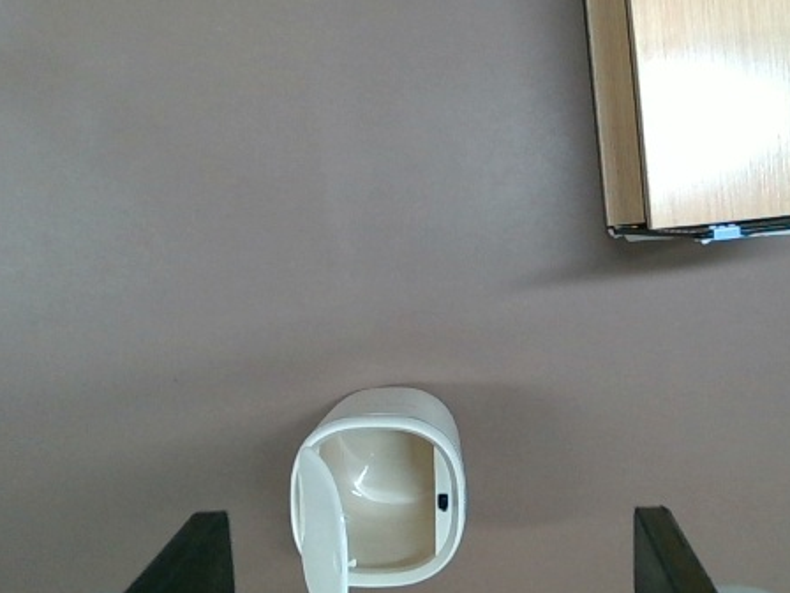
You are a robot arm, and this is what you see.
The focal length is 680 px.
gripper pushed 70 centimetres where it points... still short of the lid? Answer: No.
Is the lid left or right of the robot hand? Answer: Left.
